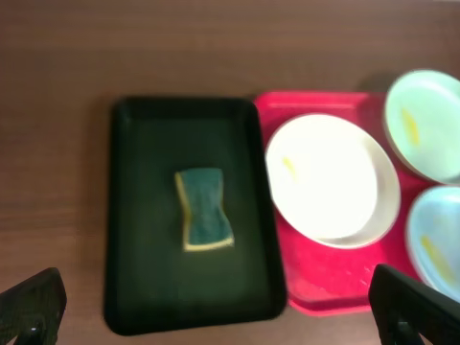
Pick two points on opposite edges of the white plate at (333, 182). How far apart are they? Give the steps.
True size ≈ 18.8 cm
Opposite edges: (322, 114), (345, 248)
Size in pixels = √((345 - 322)² + (248 - 114)²) = 136 px
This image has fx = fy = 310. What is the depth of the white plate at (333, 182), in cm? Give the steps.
Distance = focal length · true size / size in pixels = 310 · 18.8 / 136 = 42.9 cm
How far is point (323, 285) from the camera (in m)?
0.375
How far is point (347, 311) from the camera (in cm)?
35.9
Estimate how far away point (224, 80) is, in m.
0.474
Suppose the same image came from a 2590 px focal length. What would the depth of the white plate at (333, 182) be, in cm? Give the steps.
Distance = focal length · true size / size in pixels = 2590 · 18.8 / 136 = 358.0 cm
